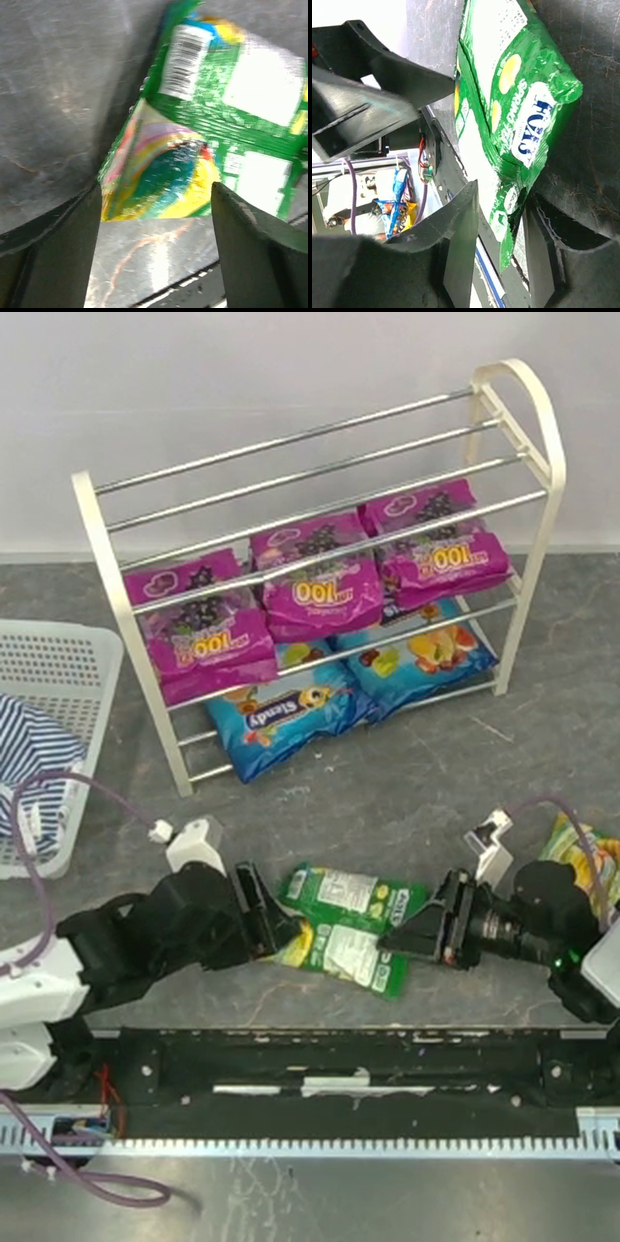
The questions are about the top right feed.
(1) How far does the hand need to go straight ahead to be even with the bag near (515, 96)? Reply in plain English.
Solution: About 0.9cm.
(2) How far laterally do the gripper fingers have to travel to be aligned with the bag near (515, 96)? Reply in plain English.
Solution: Probably 0.7cm right.
